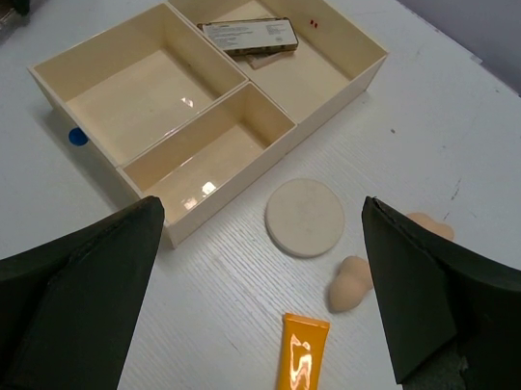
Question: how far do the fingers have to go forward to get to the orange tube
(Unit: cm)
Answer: 2

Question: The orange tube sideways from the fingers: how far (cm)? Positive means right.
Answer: 3

